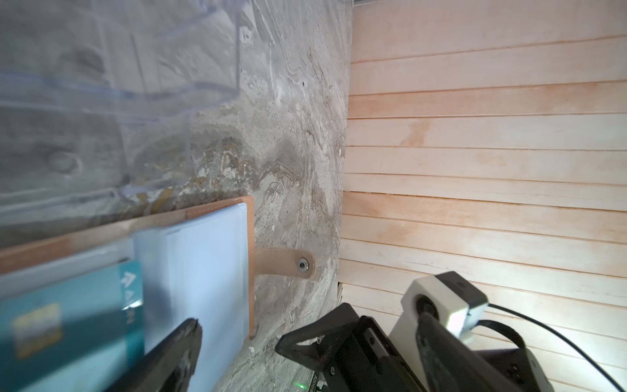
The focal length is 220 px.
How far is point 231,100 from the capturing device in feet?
0.442

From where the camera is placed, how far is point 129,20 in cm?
8.0

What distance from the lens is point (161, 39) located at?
9.1 cm

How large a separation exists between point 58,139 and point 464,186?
2.157 feet

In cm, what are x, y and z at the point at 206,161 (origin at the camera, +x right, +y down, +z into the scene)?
(-5.5, -2.0, 12.1)

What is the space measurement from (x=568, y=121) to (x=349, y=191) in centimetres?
47.3

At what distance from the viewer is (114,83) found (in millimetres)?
77

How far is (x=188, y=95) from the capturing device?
4.16 inches

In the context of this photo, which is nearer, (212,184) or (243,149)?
(212,184)

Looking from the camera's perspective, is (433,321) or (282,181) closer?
(433,321)

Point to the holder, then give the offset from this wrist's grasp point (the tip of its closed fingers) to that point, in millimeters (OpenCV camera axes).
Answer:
(210, 257), offset (-53, -21, 26)

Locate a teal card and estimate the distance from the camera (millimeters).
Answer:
(78, 305), 67 millimeters

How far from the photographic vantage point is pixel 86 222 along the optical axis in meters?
0.073

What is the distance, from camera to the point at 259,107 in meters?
0.164

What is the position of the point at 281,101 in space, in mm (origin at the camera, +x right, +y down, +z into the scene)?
(-24, -83, 195)

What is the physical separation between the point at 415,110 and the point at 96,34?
1.922 ft

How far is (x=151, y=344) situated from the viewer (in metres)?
0.091

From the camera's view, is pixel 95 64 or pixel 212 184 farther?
pixel 212 184

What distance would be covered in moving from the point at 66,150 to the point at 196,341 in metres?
0.078
